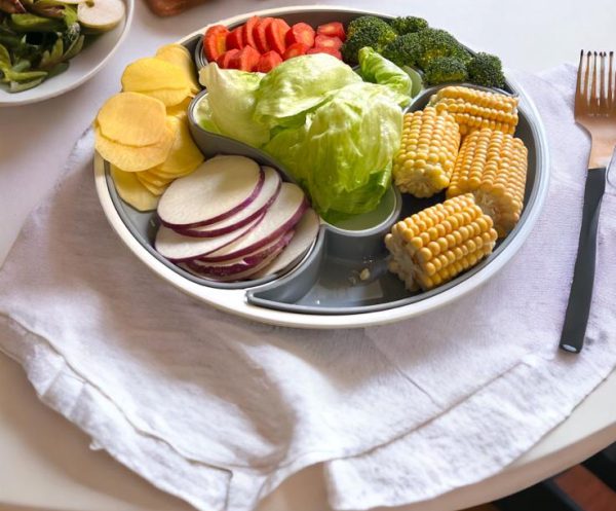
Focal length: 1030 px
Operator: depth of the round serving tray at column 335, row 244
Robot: 65.0 cm
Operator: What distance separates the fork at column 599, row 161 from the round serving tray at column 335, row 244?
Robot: 19.6 cm
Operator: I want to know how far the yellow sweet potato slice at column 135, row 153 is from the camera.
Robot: 65.8 cm
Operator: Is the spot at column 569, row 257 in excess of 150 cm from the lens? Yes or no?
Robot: No
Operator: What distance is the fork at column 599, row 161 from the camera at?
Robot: 70.2 cm
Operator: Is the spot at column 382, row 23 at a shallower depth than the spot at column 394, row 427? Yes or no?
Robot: No
